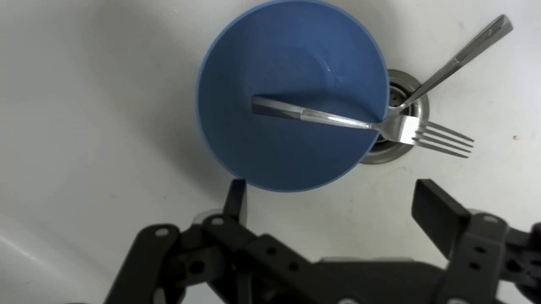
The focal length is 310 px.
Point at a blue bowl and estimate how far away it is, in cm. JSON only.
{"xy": [287, 69], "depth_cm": 32.0}
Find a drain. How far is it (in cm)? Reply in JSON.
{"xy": [380, 158], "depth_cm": 37.2}
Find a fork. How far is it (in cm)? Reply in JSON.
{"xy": [346, 122], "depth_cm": 30.2}
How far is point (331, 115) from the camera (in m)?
0.315
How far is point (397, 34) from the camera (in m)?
0.313
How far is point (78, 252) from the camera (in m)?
0.185
